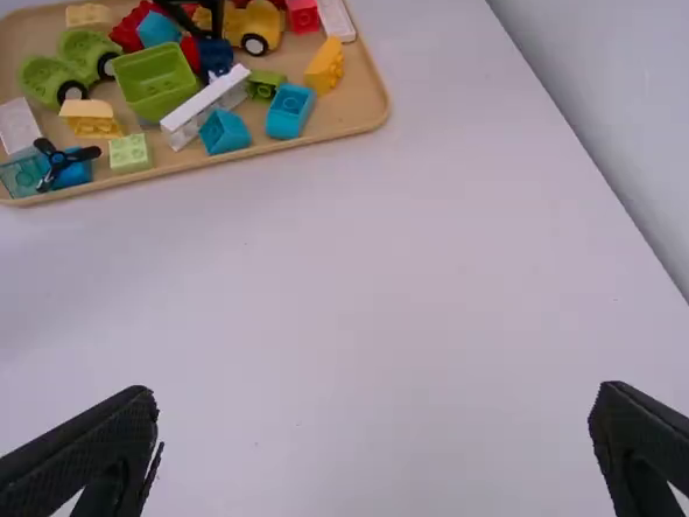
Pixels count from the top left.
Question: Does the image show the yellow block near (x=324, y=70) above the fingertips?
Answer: yes

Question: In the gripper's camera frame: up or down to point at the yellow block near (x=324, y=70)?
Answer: up

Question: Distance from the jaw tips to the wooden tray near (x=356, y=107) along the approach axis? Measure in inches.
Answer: 16.3

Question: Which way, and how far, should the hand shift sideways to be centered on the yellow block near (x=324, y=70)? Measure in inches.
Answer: left 2.0

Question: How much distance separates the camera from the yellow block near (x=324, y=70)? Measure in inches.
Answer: 17.8

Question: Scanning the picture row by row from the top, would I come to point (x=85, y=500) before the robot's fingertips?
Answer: no

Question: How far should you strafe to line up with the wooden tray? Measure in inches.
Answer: left 0.9

